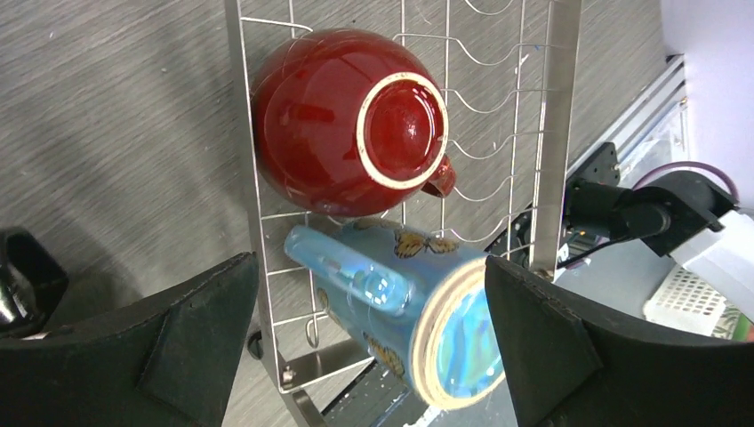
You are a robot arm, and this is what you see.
**Question:** Along the gripper's pointing direction, how far is the fingertip plane from the handle seen at (372, 282), in centimeters?
**Answer:** The handle seen at (372, 282): 0.9 cm.

**Question:** From the jaws, how far left or right is the red mug, in centimeters?
**Answer:** 1.0 cm left, more or less.

**Question:** is the cup seen at (399, 277) on the gripper's right side
Write 1 for yes and 0 for no.
**Answer:** 1

**Question:** how far till the fingertips are even with the cup seen at (399, 277)
Use centimeters.
**Answer:** Estimated 1.3 cm.

**Question:** Advance the TCP 9 cm along its approach direction: would it remain short of the red mug? Write 1 for yes and 0 for no.
**Answer:** 0

